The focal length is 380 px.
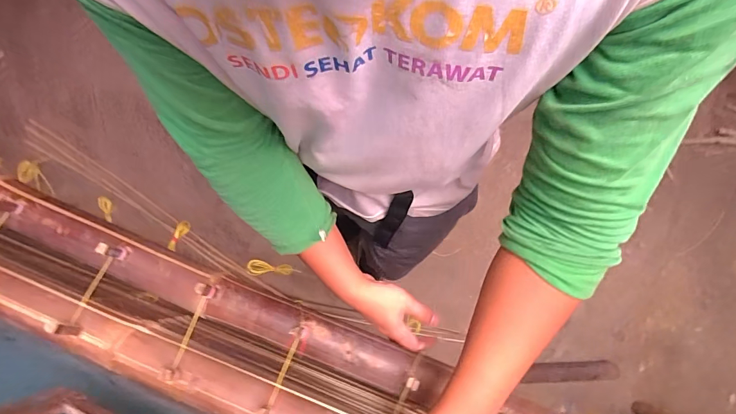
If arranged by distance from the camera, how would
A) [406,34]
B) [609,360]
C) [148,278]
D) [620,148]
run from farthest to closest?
1. [609,360]
2. [148,278]
3. [620,148]
4. [406,34]

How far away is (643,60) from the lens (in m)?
0.227

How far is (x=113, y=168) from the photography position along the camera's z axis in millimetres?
1588

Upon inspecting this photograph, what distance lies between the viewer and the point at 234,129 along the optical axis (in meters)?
0.384

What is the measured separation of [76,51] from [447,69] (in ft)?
7.077

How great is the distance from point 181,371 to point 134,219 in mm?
1171

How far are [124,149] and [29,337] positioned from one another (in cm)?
80.7

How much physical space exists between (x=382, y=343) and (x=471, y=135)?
36.6 centimetres

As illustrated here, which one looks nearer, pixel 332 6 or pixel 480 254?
pixel 332 6

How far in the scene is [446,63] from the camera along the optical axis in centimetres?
26.1

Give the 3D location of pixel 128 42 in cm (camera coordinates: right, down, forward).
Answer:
(-17.9, -12.3, 28.6)

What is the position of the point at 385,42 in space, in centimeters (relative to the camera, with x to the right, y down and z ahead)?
(1.2, -11.4, 26.6)

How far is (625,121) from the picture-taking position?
26.1 centimetres

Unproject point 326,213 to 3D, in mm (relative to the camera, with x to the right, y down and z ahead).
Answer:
(-54, 9, 500)

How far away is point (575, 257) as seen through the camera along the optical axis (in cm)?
34.7

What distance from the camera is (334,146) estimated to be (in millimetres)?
422

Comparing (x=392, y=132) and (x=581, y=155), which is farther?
(x=392, y=132)

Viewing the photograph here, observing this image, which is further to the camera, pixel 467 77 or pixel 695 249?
pixel 695 249

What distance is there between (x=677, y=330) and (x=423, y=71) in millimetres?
1795

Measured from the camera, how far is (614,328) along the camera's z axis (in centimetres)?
151.8

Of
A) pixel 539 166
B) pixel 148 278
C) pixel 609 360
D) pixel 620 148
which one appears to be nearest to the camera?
pixel 620 148

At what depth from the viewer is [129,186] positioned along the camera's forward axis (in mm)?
1550

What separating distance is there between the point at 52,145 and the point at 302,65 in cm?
182.0
